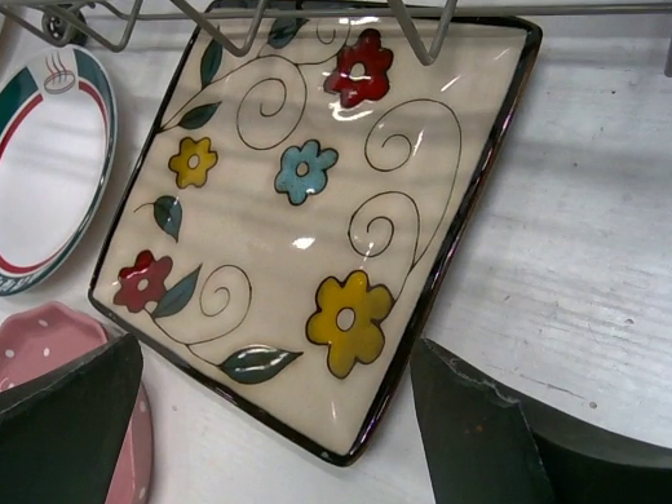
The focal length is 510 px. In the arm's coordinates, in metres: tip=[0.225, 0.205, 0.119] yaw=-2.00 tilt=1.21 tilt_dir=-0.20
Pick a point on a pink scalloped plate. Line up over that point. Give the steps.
Pink scalloped plate: at (39, 339)
Where the gripper would land: (381, 377)
Gap right in the picture ≈ -0.256 m
Gap up in the picture ≈ 0.037 m
Picture right, in the arm's axes = (cos(yaw), sin(yaw)) = (cos(-2.00), sin(-2.00)) = (-0.416, -0.909)
Picture up, in the arm's axes = (-sin(yaw), cos(yaw)) = (0.909, -0.416)
Move = gap right × picture right + gap up × picture up = -0.256 × (-0.416, -0.909) + 0.037 × (0.909, -0.416) = (0.140, 0.217) m
New position = tip + move = (0.225, 0.205) + (0.140, 0.217) = (0.365, 0.422) m
Length of the move = √(0.140² + 0.217²) = 0.258 m
Lined up before moving (within 0.02 m)? 0.258 ≥ 0.02, so no
